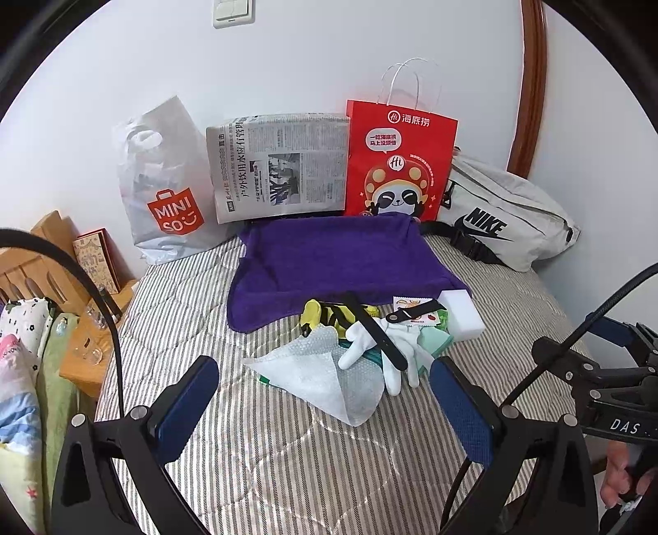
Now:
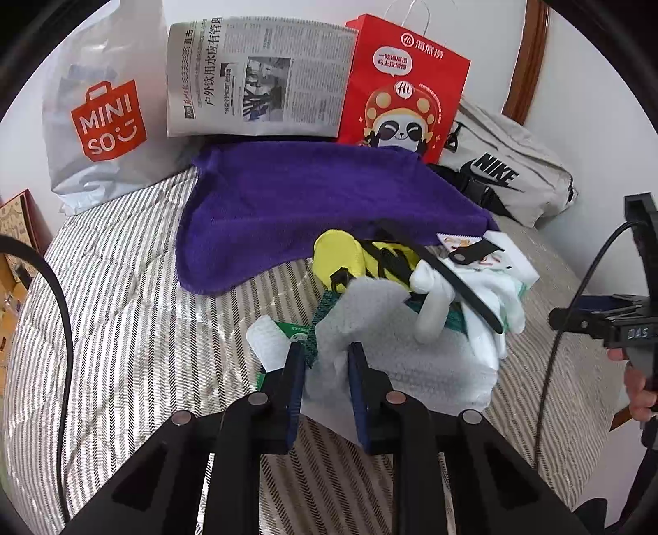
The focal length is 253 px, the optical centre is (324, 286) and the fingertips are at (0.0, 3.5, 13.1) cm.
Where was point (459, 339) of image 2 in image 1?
[375, 371]
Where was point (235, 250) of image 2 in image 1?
[261, 308]
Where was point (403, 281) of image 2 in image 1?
[343, 334]
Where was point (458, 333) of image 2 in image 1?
[376, 367]
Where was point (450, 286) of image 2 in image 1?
[370, 338]
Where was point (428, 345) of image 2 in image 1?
[344, 370]
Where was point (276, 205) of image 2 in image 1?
[293, 273]
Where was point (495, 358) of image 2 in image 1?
[396, 387]
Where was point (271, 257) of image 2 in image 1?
[281, 312]
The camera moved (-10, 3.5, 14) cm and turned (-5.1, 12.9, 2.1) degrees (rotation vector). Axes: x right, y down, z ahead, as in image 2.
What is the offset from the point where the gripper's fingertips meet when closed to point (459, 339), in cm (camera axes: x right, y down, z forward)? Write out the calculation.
Same point in image 1: (375, 371)
Lens distortion: too large to triangulate
Estimated depth ≈ 15.8 cm
Right of the camera ≈ 9.6 cm
Down from the camera ≈ 3.8 cm
Offset = (right, down, depth) − fingertips = (9.6, 3.8, 15.8) − (0.0, 3.5, 13.1) = (9.6, 0.3, 2.7) cm
Would closing now pinch that exact spot? no
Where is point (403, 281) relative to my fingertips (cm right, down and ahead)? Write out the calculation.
Same point in image 1: (343, 334)
Lens distortion: small
Corrected for the turn = (343, 334) rotated by (5.1, -12.9, -2.1) degrees = (287, 312)
Shift in x = 287 − 403 = -116 px
Pixels from centre = 287 − 324 = -37 px
Depth = (focal length × move right − pixels from centre × move ahead) / shift = (253 × (-10) − (-37) × 14) / (-116) = (-2530 − (-518)) / (-116) = -2012 / (-116) = 17.3 cm
Right of the camera ≈ 5.6 cm
Down from the camera ≈ -0.3 cm
Offset = (right, down, depth) − fingertips = (5.6, -0.3, 17.3) − (0.0, 3.5, 13.1) = (5.6, -3.8, 4.2) cm
Would closing now pinch that exact spot? no
